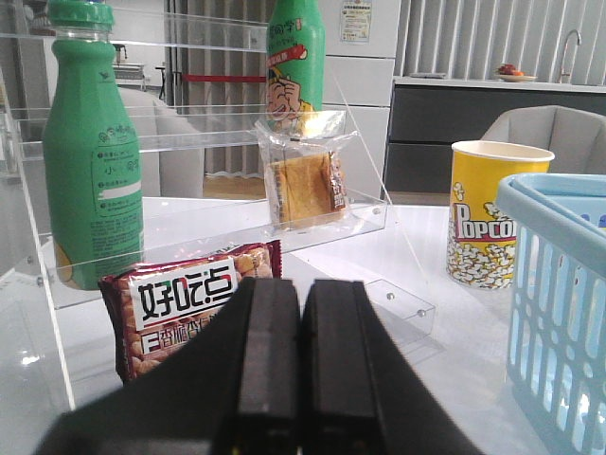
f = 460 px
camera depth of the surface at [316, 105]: 52.5 cm.
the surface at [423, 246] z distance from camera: 74.5 cm.
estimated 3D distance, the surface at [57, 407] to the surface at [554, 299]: 39.0 cm.
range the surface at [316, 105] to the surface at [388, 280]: 25.5 cm.
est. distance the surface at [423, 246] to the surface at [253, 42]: 41.3 cm.
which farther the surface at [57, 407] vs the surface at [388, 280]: The surface at [388, 280].
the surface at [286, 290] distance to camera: 10.8 cm.
